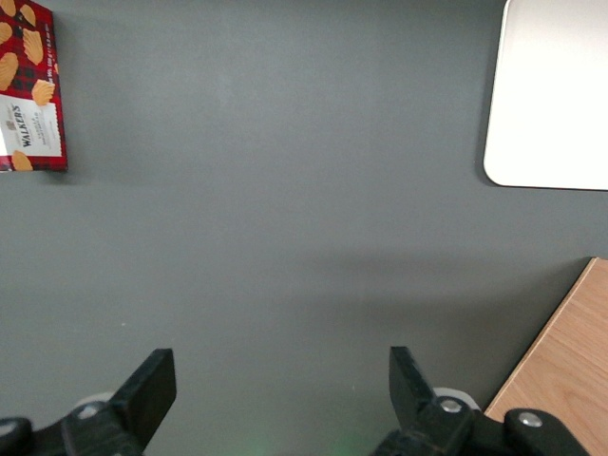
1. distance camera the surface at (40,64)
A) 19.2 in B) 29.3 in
A
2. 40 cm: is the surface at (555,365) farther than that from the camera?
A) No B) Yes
B
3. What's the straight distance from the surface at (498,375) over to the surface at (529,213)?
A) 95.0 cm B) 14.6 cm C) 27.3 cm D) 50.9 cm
C
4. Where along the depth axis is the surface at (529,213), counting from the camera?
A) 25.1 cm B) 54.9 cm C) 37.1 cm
B
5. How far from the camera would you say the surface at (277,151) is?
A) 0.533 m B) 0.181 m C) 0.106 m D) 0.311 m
A
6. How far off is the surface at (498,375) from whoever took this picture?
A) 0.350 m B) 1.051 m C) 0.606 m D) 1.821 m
C
